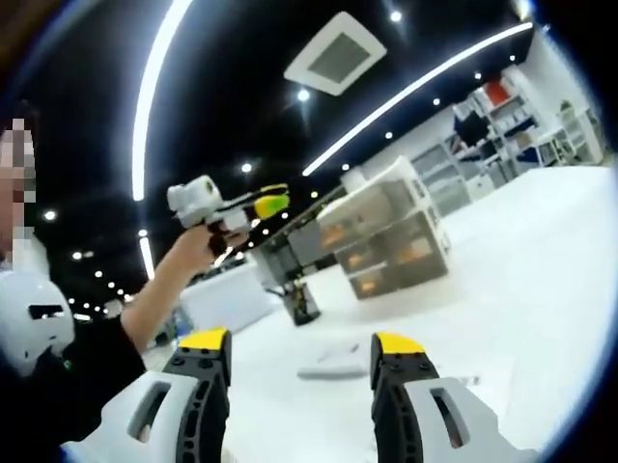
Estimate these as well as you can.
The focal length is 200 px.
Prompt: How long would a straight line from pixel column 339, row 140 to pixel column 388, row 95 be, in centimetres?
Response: 135

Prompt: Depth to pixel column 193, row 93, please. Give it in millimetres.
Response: 1555

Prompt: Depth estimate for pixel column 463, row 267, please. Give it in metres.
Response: 0.30

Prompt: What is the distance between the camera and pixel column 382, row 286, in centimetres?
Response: 40

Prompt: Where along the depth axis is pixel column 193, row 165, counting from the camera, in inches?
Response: 105

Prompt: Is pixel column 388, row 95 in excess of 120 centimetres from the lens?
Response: yes

